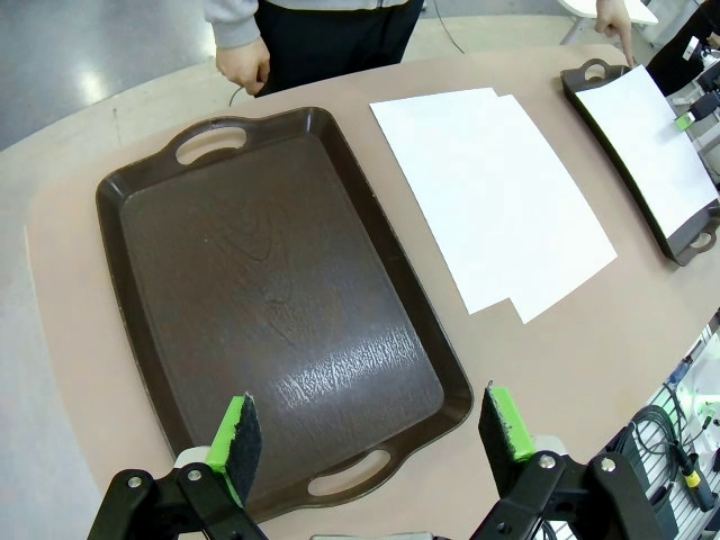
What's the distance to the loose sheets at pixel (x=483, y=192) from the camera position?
19.4 in
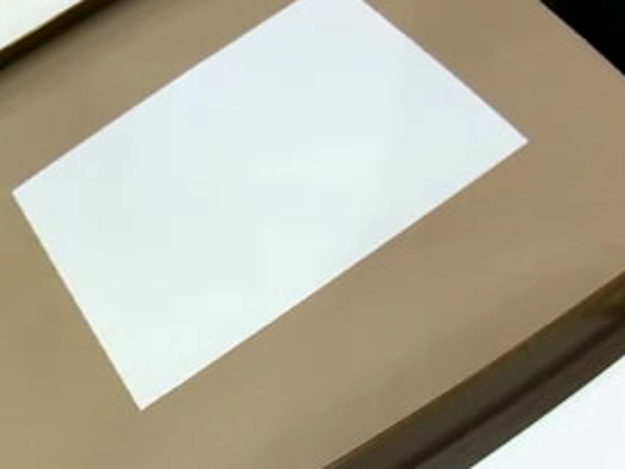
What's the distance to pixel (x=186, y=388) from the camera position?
18.4 in
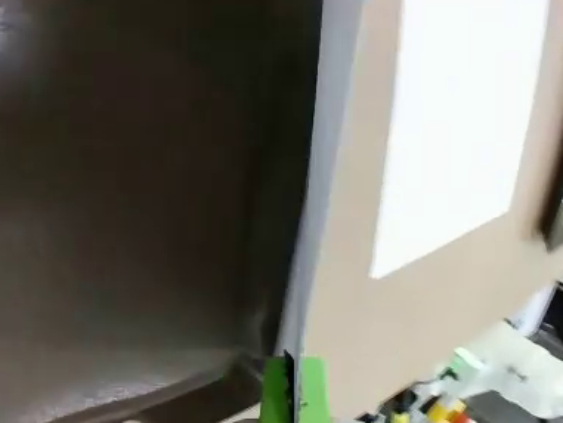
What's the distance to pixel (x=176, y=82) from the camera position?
9.7 in
